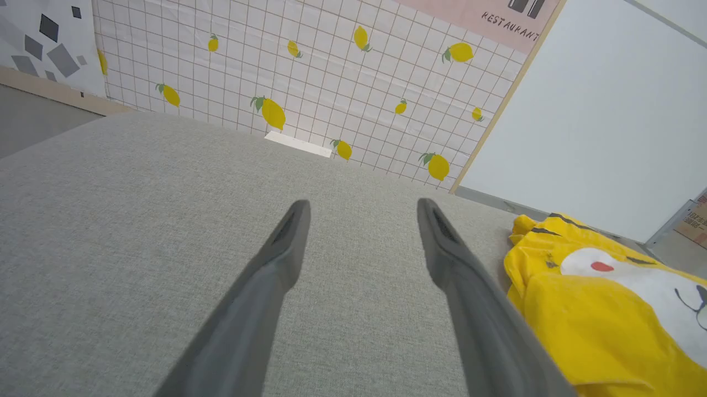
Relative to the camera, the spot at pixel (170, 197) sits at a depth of 248 mm.
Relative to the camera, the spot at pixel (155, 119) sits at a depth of 376 mm.
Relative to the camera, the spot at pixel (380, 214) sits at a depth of 317 mm.
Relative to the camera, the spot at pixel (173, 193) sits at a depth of 253 mm.
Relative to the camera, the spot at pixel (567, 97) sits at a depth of 967 mm.
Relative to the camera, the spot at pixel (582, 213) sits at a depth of 1227 mm.
